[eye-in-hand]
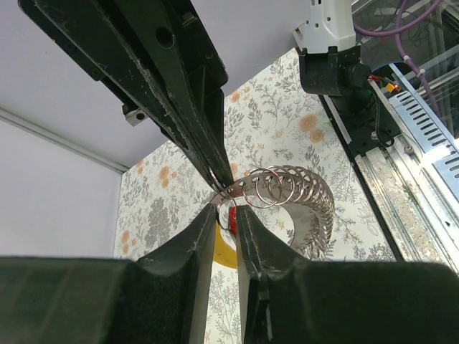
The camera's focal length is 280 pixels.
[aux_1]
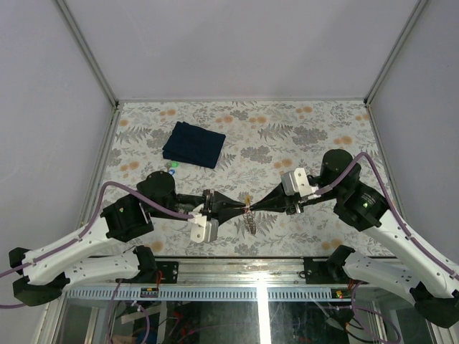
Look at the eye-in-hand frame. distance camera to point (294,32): 70.6 centimeters.
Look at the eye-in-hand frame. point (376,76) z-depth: 50.3 centimeters.
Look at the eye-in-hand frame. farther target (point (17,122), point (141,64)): Point (17,122).
